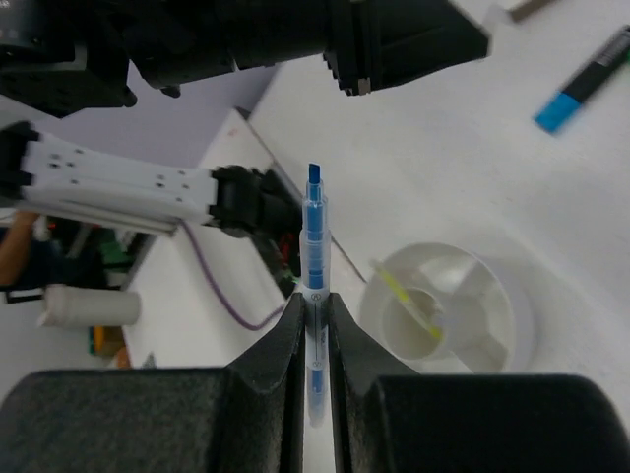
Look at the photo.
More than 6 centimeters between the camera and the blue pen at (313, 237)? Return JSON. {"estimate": true}
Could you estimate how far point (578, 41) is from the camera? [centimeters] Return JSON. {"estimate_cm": 37.9}
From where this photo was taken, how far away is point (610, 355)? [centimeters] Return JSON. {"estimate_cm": 32.4}
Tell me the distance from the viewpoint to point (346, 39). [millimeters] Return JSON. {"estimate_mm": 201}
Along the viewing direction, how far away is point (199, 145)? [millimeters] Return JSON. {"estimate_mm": 789}
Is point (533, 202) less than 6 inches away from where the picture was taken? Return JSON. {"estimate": false}
